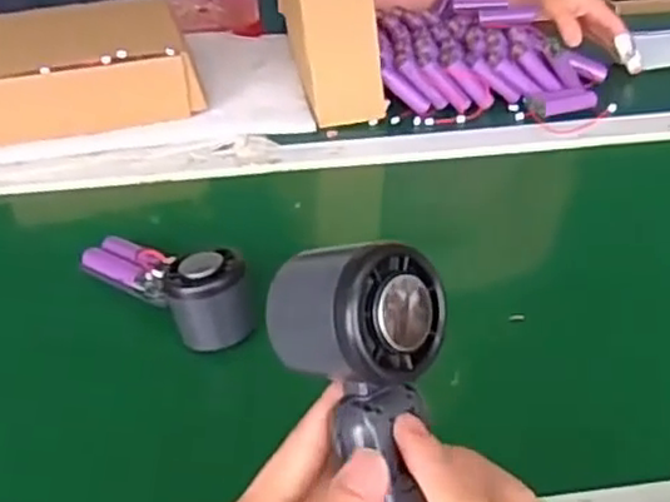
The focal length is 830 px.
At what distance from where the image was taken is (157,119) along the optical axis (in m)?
0.841

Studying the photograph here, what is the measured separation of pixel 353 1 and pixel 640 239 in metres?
0.687

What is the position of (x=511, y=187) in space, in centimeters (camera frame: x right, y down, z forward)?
(26.6, -9.6, 124.0)

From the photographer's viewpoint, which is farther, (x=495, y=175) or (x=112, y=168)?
(x=495, y=175)

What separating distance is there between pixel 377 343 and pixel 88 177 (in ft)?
1.784

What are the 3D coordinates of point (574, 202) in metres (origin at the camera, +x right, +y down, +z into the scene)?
(0.367, -0.075, 1.254)

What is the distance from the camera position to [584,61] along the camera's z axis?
0.878 metres

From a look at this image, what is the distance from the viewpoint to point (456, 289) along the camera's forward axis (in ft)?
4.315

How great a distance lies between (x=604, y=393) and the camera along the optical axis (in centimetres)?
133.7

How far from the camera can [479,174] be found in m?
1.226

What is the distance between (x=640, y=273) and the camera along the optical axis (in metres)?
1.266

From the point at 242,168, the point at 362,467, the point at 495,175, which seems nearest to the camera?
the point at 362,467

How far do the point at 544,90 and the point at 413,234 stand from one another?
17.68 inches

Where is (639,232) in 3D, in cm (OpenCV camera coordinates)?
(46.4, -2.8, 124.3)

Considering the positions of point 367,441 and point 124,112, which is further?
point 124,112

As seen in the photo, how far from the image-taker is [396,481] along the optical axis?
1.103 ft

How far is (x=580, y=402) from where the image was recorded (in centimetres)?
134.8

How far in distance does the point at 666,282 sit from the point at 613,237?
4.26 inches

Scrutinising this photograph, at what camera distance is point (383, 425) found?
1.094 feet

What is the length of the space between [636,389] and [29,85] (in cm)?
100.5

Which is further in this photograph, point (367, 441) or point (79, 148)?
point (79, 148)

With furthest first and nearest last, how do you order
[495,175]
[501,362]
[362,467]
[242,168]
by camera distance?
1. [501,362]
2. [495,175]
3. [242,168]
4. [362,467]

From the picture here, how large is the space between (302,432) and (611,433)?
112.6 cm
